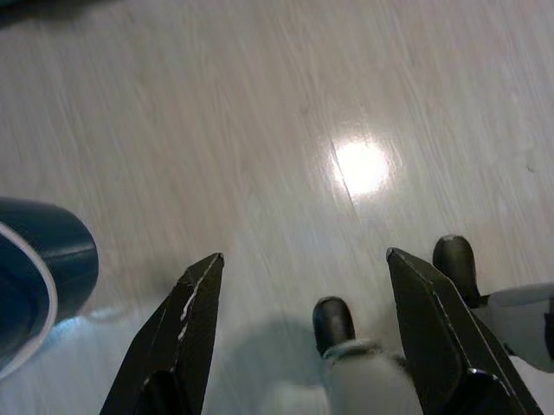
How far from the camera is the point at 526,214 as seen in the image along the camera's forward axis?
2.043 feet

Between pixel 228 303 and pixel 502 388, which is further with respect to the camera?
pixel 228 303

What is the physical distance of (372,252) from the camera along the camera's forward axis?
65.8 cm

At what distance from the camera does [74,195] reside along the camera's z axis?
2.150 feet

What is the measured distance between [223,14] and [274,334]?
611mm

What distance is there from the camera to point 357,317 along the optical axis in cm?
66.1

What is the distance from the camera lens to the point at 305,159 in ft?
2.195

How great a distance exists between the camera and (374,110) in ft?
2.163

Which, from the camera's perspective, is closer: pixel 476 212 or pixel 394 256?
pixel 394 256

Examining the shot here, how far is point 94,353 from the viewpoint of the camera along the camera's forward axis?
647 millimetres

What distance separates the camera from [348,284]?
664 millimetres

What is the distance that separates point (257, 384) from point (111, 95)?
605mm

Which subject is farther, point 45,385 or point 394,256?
point 45,385

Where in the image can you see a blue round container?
(39, 277)

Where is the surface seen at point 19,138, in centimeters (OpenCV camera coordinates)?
(-49.6, -13.0, 66.4)

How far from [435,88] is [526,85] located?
0.162m

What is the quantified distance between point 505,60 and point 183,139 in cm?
61.4

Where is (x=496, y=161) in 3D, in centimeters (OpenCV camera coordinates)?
(38.9, -8.3, 63.1)
